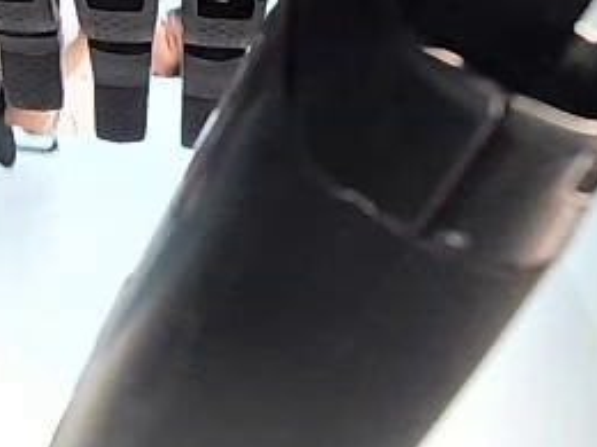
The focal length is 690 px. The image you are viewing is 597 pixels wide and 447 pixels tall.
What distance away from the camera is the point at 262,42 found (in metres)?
0.060

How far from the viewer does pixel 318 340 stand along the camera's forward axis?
64 mm

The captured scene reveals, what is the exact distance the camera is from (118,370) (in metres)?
0.072

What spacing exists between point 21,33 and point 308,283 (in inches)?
3.58

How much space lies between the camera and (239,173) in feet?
0.199

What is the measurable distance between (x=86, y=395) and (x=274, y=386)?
0.078 feet

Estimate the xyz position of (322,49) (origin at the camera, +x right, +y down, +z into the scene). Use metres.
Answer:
(0.002, -0.014, 0.056)

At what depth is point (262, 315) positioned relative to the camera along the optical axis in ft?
0.209

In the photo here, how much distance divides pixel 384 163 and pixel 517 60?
1.5 cm

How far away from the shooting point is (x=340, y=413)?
0.226 feet

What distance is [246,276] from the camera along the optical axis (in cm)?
6.3

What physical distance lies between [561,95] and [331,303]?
0.026 meters

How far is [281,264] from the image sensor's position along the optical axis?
0.061 metres

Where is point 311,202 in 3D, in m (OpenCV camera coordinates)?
(0.001, -0.002, 0.059)

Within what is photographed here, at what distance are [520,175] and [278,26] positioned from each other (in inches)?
0.91

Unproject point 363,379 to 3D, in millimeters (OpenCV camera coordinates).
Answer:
(6, 14, 67)

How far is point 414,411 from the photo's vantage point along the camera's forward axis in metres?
0.071
